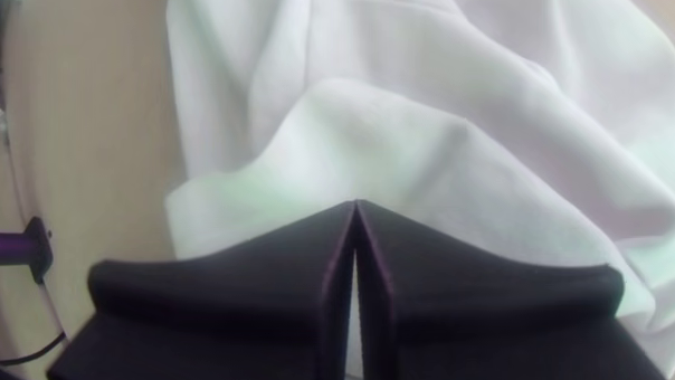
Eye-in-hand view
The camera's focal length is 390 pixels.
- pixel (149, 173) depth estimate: 8.4 inches
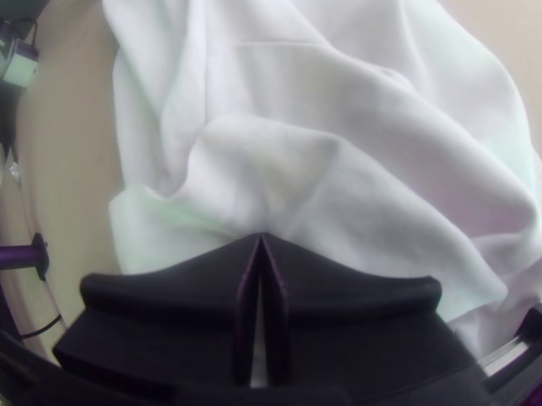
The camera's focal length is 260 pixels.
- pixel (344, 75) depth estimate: 4.7 inches
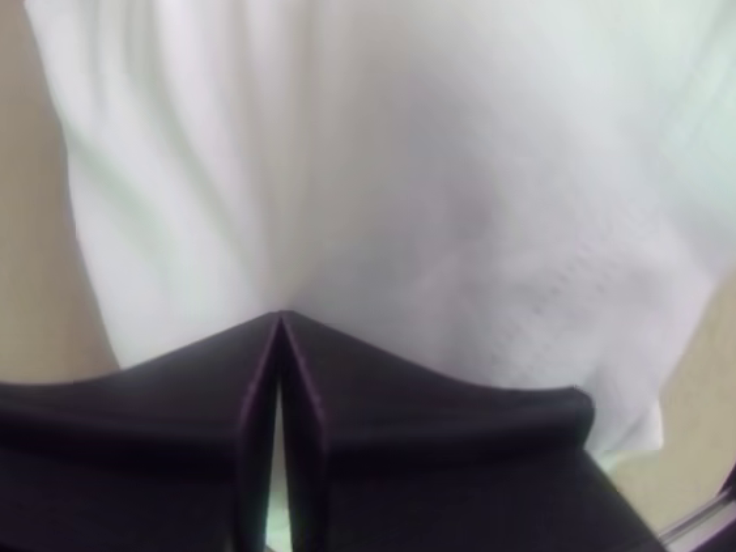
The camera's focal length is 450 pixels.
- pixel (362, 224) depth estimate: 5.2 inches
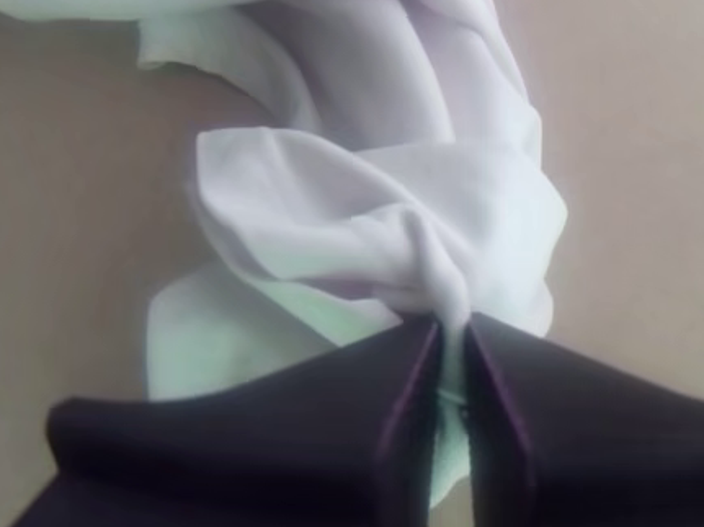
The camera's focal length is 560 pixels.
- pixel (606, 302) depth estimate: 8.8 inches
